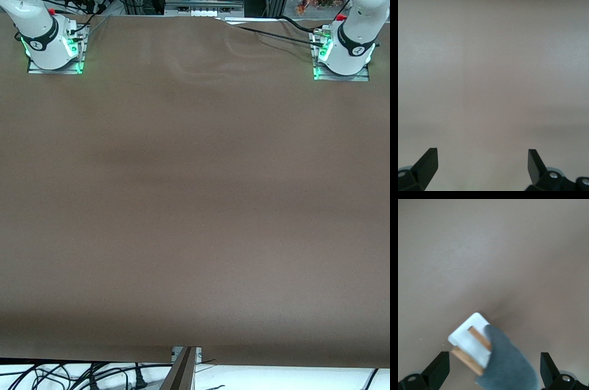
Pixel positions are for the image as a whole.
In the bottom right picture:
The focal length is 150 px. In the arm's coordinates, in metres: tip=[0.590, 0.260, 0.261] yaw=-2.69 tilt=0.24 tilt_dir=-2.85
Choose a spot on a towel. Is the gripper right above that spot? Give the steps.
Towel: pixel (508, 366)
Where the gripper would land: (478, 307)
Offset right in the picture ≈ 0.051 m
Offset up in the picture ≈ -0.112 m
Picture right, in the arm's axes = (cos(yaw), sin(yaw)) = (cos(-2.69), sin(-2.69)) = (-0.900, -0.436)
Picture up, in the arm's axes = (-sin(yaw), cos(yaw)) = (0.436, -0.900)
Move = offset right × picture right + offset up × picture up = 0.051 × (-0.900, -0.436) + (-0.112) × (0.436, -0.900) = (-0.095, 0.079) m
Target = tip + move = (0.590, 0.260) + (-0.095, 0.079) = (0.495, 0.339) m
Distance to move = √((-0.095)² + 0.079²) = 0.124 m
Lined up (within 0.02 m)? 0.124 ≥ 0.02, so no
